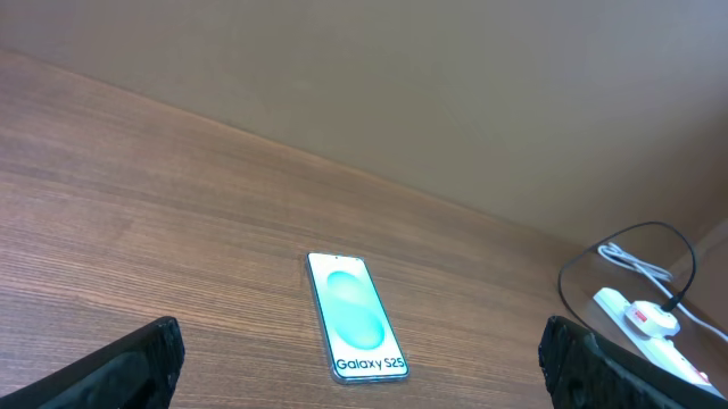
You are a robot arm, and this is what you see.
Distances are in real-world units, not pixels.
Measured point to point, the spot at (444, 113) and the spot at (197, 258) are 18.0 in apart.
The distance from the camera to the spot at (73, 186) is 13.1 in.
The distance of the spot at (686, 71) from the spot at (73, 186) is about 35.9 in.
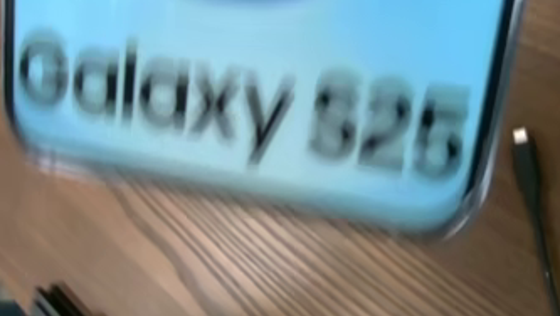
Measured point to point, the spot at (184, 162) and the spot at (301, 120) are 0.7 in apart.
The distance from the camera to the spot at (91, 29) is 3.1 in.
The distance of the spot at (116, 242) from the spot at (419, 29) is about 17.3 in.
